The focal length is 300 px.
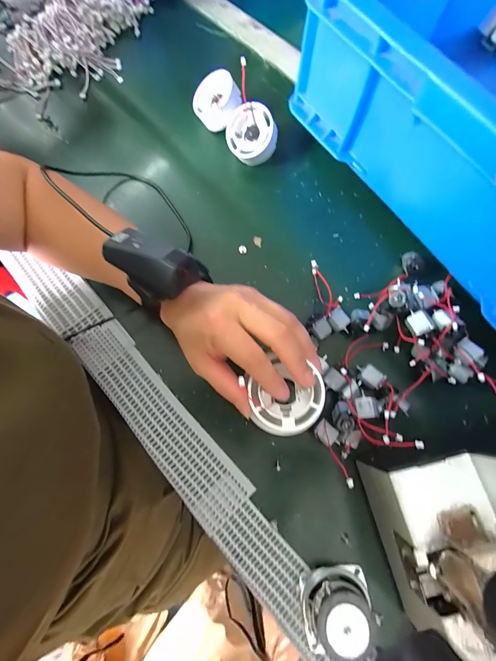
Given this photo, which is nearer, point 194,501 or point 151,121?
point 194,501

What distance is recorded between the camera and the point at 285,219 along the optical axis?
1.162ft

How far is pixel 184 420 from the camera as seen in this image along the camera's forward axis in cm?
29.1

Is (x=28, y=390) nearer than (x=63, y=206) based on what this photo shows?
Yes

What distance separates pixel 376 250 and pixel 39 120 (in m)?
0.459

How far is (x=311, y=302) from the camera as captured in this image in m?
0.325

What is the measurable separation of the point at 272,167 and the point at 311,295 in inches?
6.90

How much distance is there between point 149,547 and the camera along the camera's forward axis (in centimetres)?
32.8

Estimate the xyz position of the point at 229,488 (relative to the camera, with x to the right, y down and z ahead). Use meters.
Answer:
(-0.017, 0.144, 0.273)

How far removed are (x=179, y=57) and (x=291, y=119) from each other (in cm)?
22.0

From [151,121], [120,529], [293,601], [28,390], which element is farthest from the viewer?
[151,121]

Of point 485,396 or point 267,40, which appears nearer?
point 485,396

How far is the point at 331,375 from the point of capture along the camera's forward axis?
28.7 centimetres

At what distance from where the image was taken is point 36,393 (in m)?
0.191

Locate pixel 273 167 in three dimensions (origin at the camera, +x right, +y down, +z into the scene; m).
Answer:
(0.031, -0.200, 0.374)

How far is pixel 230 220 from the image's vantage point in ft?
1.202

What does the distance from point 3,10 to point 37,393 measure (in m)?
0.600

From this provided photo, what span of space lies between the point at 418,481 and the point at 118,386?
0.264 meters

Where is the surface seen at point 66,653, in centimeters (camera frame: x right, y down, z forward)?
(-42.3, 75.2, 68.5)

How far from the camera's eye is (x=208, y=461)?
0.921 feet

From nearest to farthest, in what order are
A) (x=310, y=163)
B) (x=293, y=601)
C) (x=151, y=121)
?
(x=293, y=601)
(x=310, y=163)
(x=151, y=121)

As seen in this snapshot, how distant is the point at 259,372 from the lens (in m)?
0.206

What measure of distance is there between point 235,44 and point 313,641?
65.7 cm
